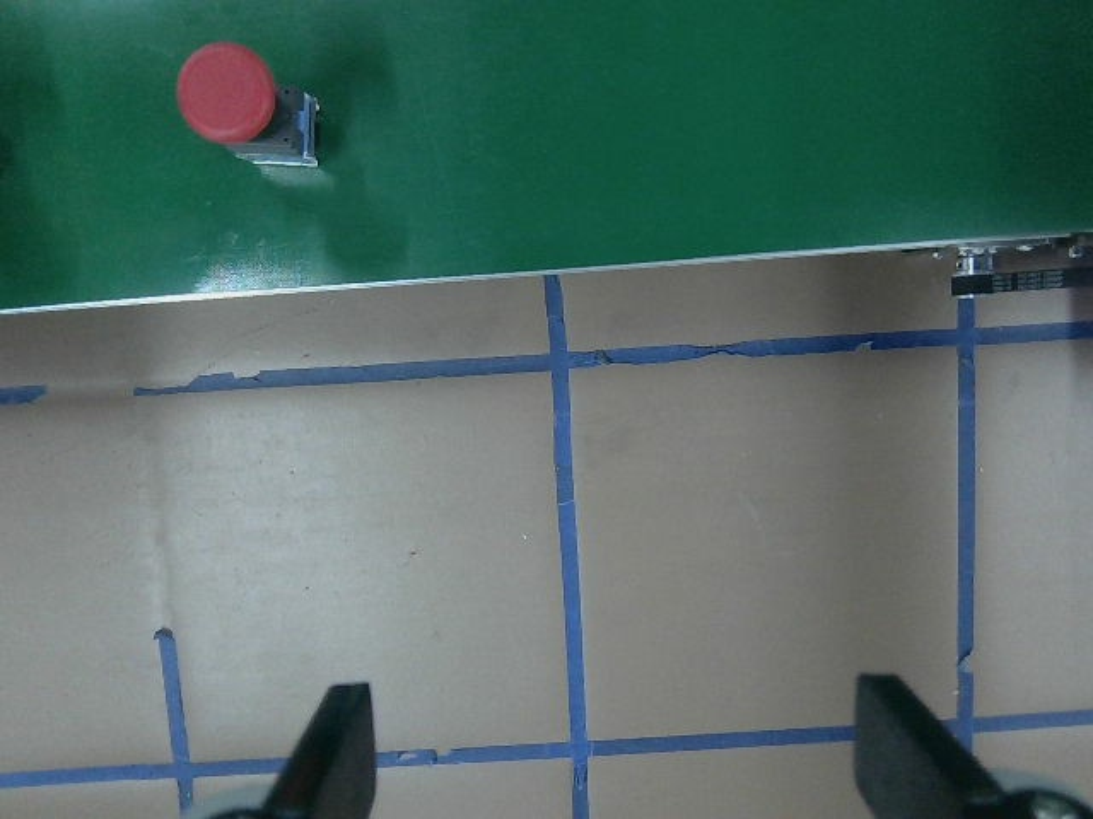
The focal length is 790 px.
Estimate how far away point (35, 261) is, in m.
0.381
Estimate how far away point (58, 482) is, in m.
0.467
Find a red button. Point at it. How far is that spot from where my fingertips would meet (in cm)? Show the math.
Where the fingertips would meet: at (609, 700), depth: about 16.0 cm
Red button: at (226, 89), depth: about 31.4 cm
Ahead = object depth - fingertip depth = 31.4 - 16.0 = 15.4 cm
Right of the fingertips: about -14.2 cm
Down from the fingertips: about -18.6 cm
Straight-line distance = sqrt(ahead^2 + right^2 + down^2) = sqrt(15.4^2 + (-14.2)^2 + (-18.6)^2) = 28.0 cm
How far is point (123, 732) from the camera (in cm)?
48.4
